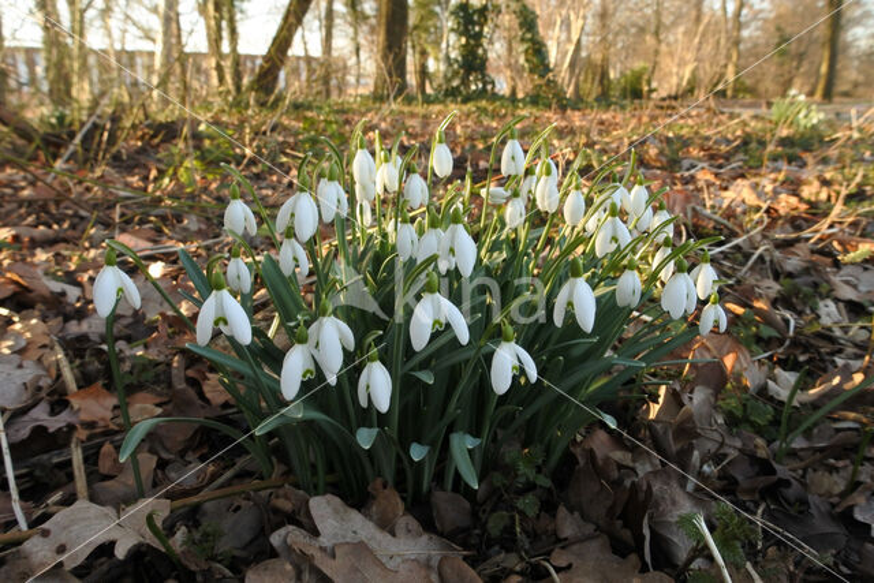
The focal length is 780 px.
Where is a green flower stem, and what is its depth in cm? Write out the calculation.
Location: (122, 393)
Endpoints: (116, 299), (141, 497)
Span in pixels = √((141 − 116)² + (497 − 299)²) = 200 px
True span ≈ 7.8 cm
Depth = focal length × true span / span in pixels = 780 × 7.8 / 200 = 30.4 cm
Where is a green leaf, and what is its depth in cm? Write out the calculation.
Location: (463, 456)
Endpoints: (456, 432), (474, 489)
Span in pixels = √((474 − 456)² + (489 − 432)²) = 60 px
True span ≈ 2.4 cm
Depth = focal length × true span / span in pixels = 780 × 2.4 / 60 = 31.2 cm
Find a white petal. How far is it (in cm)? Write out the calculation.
Location: (421, 324)
Endpoints: (417, 351), (426, 294)
Span in pixels = √((426 − 417)² + (351 − 294)²) = 58 px
True span ≈ 2.1 cm
Depth = focal length × true span / span in pixels = 780 × 2.1 / 58 = 28.2 cm
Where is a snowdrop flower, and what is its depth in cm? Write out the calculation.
Location: (329, 342)
Endpoints: (325, 298), (332, 384)
Span in pixels = √((332 − 325)² + (384 − 298)²) = 86 px
True span ≈ 3.0 cm
Depth = focal length × true span / span in pixels = 780 × 3.0 / 86 = 27.2 cm
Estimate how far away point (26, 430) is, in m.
0.387
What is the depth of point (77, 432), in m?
0.389
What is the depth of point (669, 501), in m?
0.343
